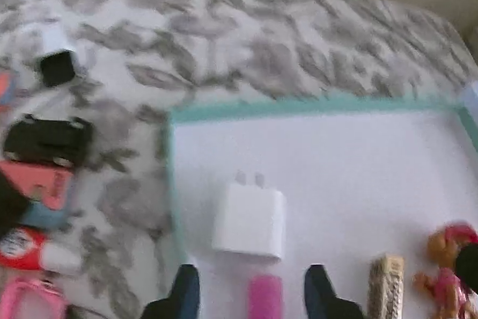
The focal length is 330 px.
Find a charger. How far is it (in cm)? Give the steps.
Position in the image: (248, 221)
Opposite edges: (215, 215), (285, 224)
Size in pixels = √((285 − 215)² + (224 − 215)²) = 71 px
True size ≈ 4.1 cm
Depth = focal length × true size ÷ size in pixels = 330 × 4.1 ÷ 71 = 19.1 cm
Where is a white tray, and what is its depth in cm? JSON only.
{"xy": [358, 165], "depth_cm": 24.9}
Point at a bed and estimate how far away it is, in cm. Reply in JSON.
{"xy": [197, 36], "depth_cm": 28.1}
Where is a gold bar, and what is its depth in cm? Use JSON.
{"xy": [385, 296], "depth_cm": 18.6}
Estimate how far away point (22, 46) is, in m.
0.245
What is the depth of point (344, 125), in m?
0.259
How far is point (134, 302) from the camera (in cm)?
18.0
